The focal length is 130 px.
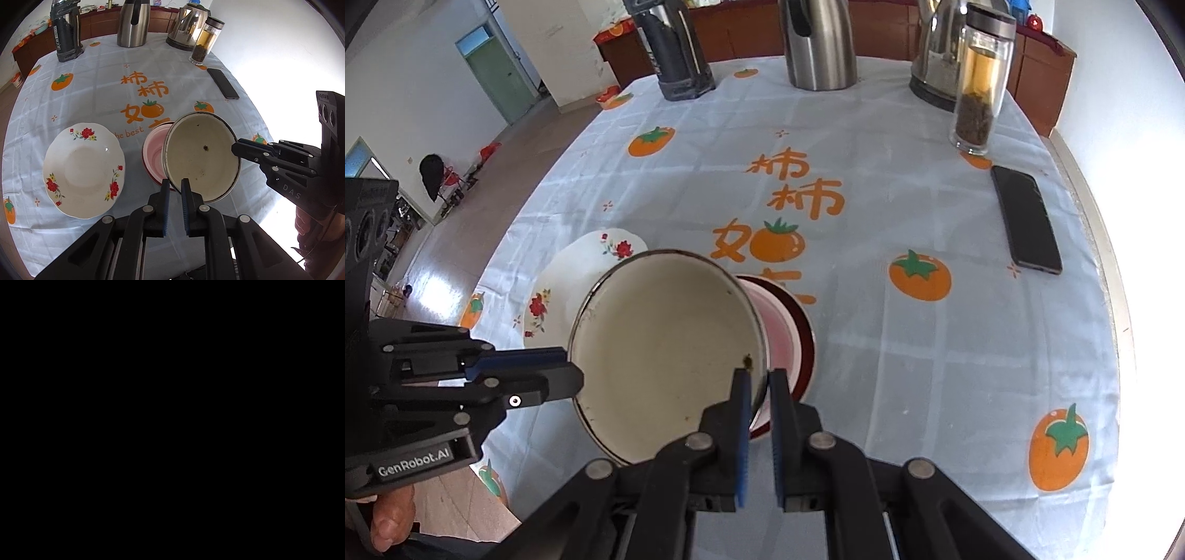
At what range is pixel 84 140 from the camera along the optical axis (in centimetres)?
22.2

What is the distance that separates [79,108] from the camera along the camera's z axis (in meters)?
0.267

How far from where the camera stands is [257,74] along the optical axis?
116.7 centimetres

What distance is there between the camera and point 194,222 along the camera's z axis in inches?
2.71

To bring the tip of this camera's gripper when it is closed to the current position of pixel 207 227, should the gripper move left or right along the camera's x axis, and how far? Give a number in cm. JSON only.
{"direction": "right", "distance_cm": 1.9}

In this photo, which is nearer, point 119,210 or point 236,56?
point 119,210

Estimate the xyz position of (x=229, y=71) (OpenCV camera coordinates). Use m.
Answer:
(0.264, -0.363, 0.511)

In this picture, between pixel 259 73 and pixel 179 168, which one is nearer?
pixel 179 168

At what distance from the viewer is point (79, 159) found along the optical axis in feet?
0.702

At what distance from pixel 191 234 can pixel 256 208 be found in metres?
0.334

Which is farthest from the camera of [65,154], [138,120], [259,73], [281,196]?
[259,73]

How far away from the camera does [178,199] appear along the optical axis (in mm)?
253

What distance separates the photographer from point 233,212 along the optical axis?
0.886 feet

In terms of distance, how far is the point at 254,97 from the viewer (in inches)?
51.96

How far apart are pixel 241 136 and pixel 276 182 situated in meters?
0.303

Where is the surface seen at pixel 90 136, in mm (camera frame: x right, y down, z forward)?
(-164, -24, 223)

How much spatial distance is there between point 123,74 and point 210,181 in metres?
0.378

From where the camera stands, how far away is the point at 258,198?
0.987 ft

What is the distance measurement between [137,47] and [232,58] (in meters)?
1.675

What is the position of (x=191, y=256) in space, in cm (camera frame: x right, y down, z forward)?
(3.6, 22.9, 21.0)

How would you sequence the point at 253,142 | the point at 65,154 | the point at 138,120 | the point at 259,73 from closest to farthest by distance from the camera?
the point at 253,142 → the point at 65,154 → the point at 138,120 → the point at 259,73

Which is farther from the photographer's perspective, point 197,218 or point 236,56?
point 236,56

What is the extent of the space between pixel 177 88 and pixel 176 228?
1.192 feet

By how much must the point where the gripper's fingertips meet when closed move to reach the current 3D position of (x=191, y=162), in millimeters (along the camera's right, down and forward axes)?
(25, -15, 53)

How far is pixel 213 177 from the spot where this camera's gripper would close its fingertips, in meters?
0.072

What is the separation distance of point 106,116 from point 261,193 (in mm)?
467

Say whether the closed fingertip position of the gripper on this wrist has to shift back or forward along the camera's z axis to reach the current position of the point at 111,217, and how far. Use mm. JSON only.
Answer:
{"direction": "back", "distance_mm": 63}
